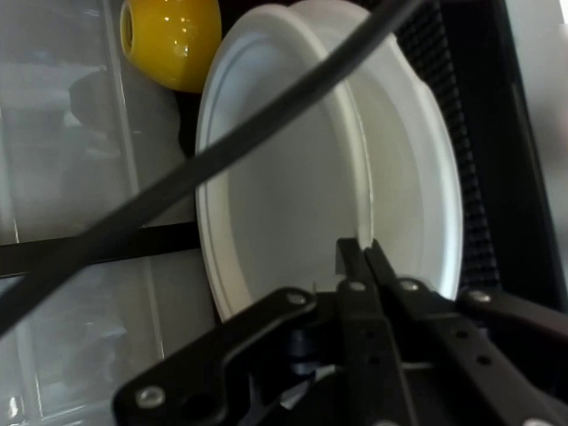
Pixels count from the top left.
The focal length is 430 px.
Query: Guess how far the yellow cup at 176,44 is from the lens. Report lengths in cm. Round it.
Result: 35 centimeters
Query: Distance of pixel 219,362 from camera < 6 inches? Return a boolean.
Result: true
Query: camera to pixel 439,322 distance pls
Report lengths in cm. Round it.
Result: 10 centimeters
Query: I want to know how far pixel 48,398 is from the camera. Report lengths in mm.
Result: 350 millimeters
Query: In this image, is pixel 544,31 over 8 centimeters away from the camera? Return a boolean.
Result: true
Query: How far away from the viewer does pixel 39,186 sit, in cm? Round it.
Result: 38 centimeters
